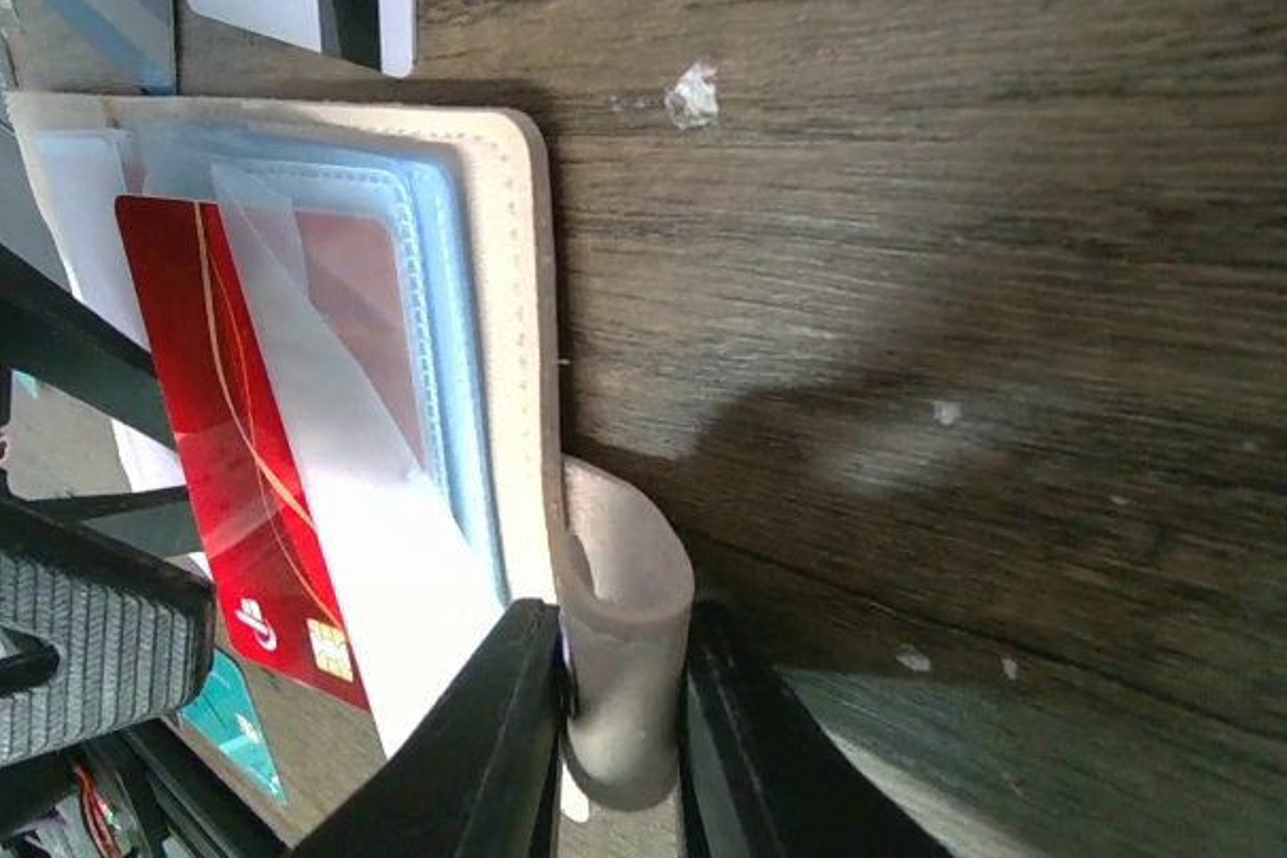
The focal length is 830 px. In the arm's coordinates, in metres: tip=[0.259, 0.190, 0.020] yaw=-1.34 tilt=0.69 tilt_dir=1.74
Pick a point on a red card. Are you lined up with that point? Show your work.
Red card: at (270, 572)
Spot straight below the gripper: (616, 647)
Error right in the image ≈ -0.068 m
Error up in the image ≈ -0.020 m, after correcting for the viewing angle (in raw pixels, the point is above the landing spot)
Image right, in the arm's axes = (cos(yaw), sin(yaw)) = (cos(-1.34), sin(-1.34)) = (0.229, -0.973)
Image up, in the arm's axes = (-sin(yaw), cos(yaw)) = (0.973, 0.229)
Move = error right × image right + error up × image up = -0.068 × (0.229, -0.973) + (-0.020) × (0.973, 0.229) = (-0.035, 0.062) m
Goal = tip + move = (0.259, 0.190) + (-0.035, 0.062) = (0.224, 0.252) m
Distance to move = √((-0.035)² + 0.062²) = 0.071 m
Lined up (within 0.02 m)? 0.071 ≥ 0.02, so no
